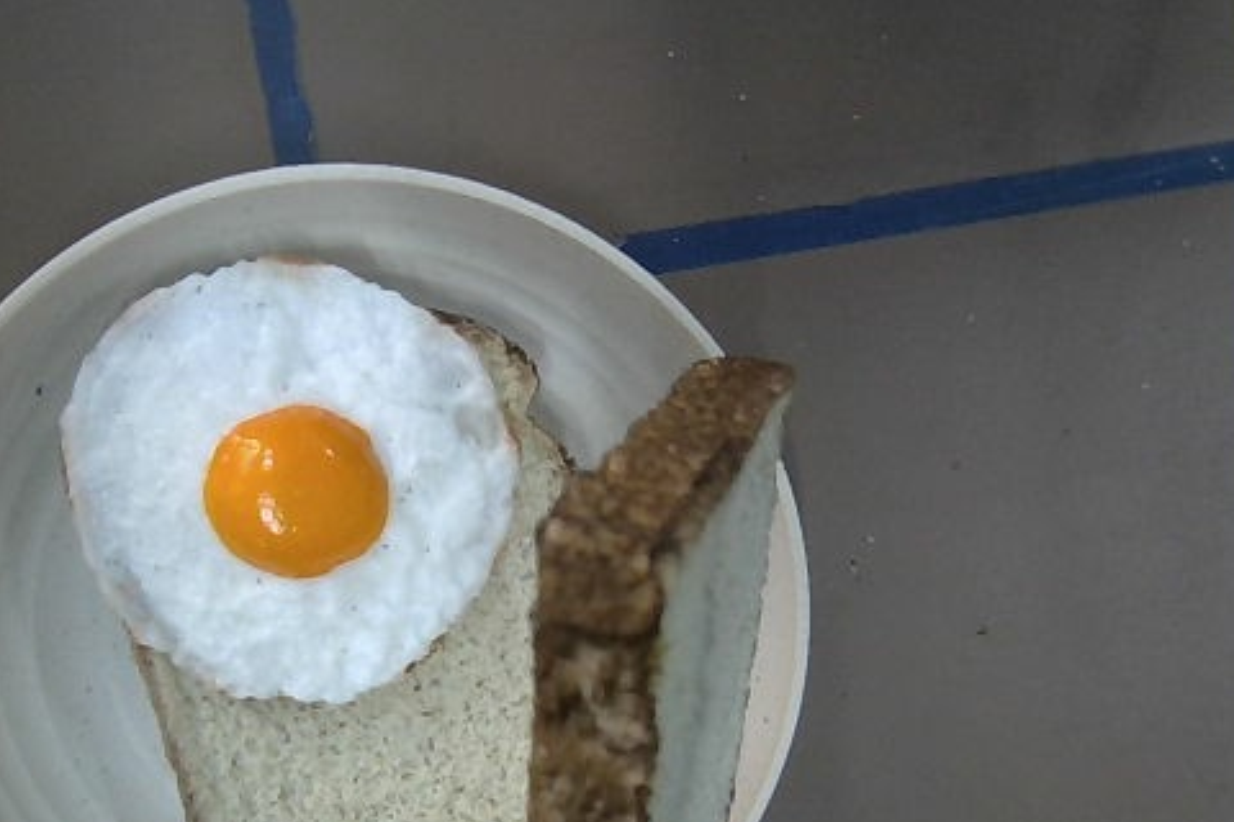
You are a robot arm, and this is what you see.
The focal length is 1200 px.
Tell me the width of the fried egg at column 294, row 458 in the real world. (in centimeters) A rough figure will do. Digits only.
9

